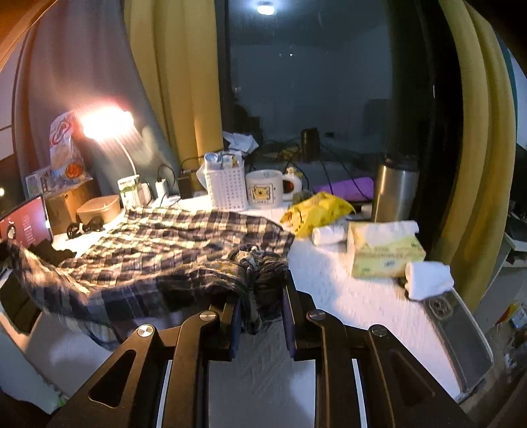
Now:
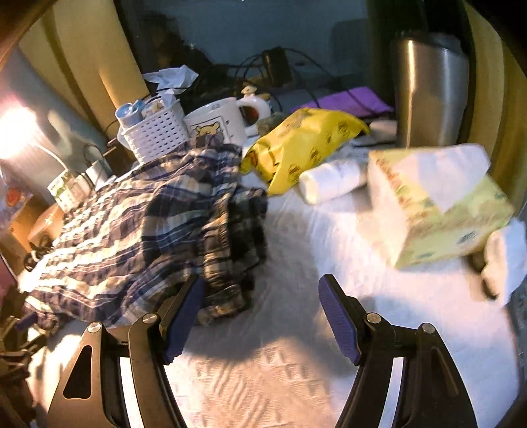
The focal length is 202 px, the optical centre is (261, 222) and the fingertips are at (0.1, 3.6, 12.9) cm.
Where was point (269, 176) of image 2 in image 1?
[297, 227]
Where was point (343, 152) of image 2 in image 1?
[339, 222]
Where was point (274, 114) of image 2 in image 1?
[304, 190]
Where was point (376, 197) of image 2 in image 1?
[348, 244]
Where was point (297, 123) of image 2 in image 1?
[317, 202]
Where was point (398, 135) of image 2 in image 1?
[371, 215]
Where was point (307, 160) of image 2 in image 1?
[318, 223]
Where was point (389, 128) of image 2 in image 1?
[371, 210]
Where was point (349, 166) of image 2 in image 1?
[339, 229]
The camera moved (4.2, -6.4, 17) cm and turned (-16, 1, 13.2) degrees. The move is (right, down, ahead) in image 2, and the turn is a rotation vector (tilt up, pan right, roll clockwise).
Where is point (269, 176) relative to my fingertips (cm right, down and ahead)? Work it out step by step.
Match in image 1: (297, 227)
Lens distortion: small
With the camera's turn undone = (297, 227) rotated by (16, -1, -13.2) degrees = (288, 162)
Parallax in x = 288 - 269 = 19 px
Pixels from centre = 288 - 261 = 27 px
Depth = (focal length · move right - pixels from centre · move ahead) / parallax = (202 · 4.2 - 27 · 17) / 19 = (848.4 - 459) / 19 = 389.4 / 19 = 20.5 cm
Right of the camera = (x - centre x) · depth / focal length = (269 - 261) · 20.5 / 202 = 0.8 cm
Down from the camera = (y - centre y) · depth / focal length = (176 - 222) · 20.5 / 202 = -4.7 cm
From the fingertips = (right, down, depth) - fingertips = (0.8, -4.7, 20.5) - (0.1, 3.6, 12.9) = (0.7, -8.3, 7.6) cm
Between the fingers? no
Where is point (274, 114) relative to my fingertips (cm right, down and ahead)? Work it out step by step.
Match in image 1: (304, 190)
Lens distortion: large, but it has little effect on this depth
With the camera's turn undone = (304, 190) rotated by (16, -1, -13.2) degrees = (288, 119)
Parallax in x = 288 - 274 = 14 px
Pixels from centre = 288 - 261 = 27 px
Depth = (focal length · move right - pixels from centre · move ahead) / parallax = (202 · 4.2 - 27 · 17) / 14 = (848.4 - 459) / 14 = 389.4 / 14 = 27.8 cm
Right of the camera ≈ 2.0 cm
Down from the camera ≈ -16.5 cm
From the fingertips = (right, down, depth) - fingertips = (2.0, -16.5, 27.8) - (0.1, 3.6, 12.9) = (1.9, -20.1, 14.9) cm
Between the fingers? no
